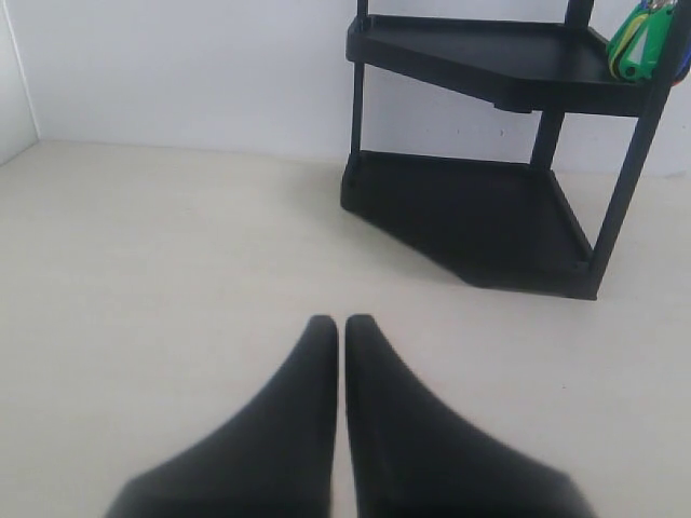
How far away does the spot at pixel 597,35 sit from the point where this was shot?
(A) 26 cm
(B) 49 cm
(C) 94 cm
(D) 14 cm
(B)
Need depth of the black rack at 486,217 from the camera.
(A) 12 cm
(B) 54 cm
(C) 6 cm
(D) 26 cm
(B)
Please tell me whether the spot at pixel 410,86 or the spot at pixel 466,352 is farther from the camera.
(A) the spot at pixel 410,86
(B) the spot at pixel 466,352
(A)
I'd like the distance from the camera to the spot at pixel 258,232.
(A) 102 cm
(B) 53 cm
(B)
